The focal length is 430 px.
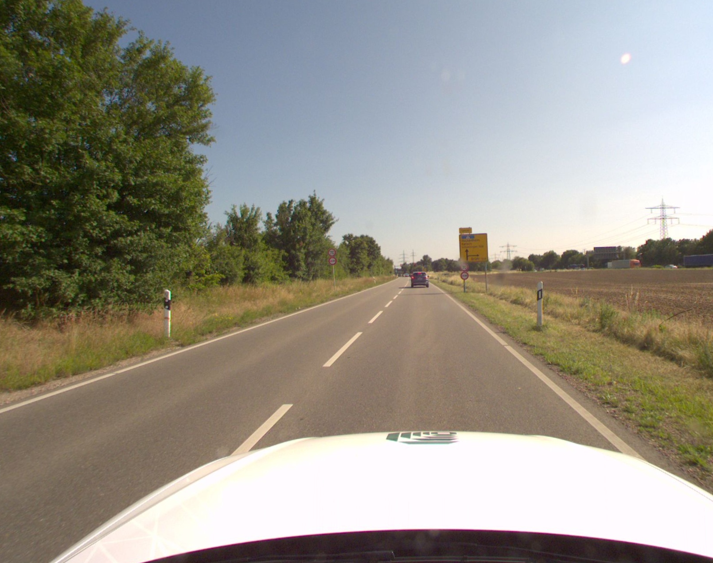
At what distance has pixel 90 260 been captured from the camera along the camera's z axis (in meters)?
11.6

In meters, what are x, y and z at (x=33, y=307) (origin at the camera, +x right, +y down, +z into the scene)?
(-8.09, 0.63, 12.31)

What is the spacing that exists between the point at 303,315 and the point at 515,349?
9.66 m

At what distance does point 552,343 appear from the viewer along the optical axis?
26.7 feet

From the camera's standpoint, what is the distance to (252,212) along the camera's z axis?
85.8ft

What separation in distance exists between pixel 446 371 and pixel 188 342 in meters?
6.97

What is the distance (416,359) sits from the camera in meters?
7.30

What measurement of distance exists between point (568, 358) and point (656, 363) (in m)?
1.32

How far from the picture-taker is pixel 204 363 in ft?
26.0

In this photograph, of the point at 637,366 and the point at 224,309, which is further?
the point at 224,309

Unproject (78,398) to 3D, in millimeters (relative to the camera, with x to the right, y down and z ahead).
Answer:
(-3463, 1462, 6074)

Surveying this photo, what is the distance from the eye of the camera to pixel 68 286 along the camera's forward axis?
11092mm

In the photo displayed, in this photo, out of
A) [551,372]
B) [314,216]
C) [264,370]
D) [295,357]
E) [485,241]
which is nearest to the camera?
[551,372]

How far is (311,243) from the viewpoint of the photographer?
33.6 m

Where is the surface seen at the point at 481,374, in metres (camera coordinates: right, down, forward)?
(1.85, 1.34, 6.12)

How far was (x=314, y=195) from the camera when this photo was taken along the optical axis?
3525cm

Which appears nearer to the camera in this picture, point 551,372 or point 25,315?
point 551,372

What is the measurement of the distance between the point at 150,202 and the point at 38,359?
17.5 feet

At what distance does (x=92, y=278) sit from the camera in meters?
11.3

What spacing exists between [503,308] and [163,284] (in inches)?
459

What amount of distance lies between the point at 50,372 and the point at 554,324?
1059 centimetres

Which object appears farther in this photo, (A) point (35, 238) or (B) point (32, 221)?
(B) point (32, 221)

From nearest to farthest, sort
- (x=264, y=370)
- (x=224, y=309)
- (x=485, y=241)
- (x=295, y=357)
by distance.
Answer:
(x=264, y=370)
(x=295, y=357)
(x=224, y=309)
(x=485, y=241)
